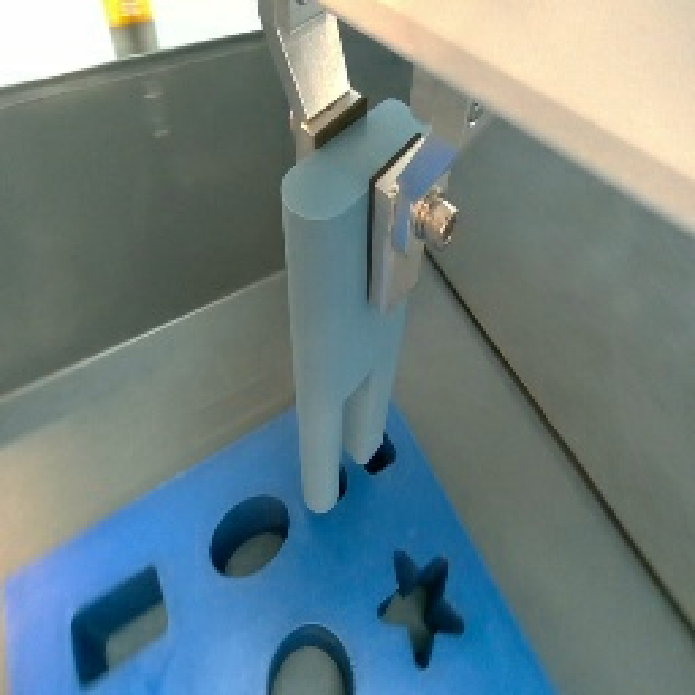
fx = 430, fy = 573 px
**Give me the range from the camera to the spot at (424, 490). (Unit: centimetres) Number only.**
25.9

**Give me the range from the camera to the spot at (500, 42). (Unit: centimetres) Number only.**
6.9

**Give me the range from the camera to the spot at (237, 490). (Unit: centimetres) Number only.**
24.9

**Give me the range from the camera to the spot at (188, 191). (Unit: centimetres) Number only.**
32.6

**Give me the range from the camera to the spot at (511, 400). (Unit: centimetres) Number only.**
35.6

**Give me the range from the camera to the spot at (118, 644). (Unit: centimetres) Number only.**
24.5

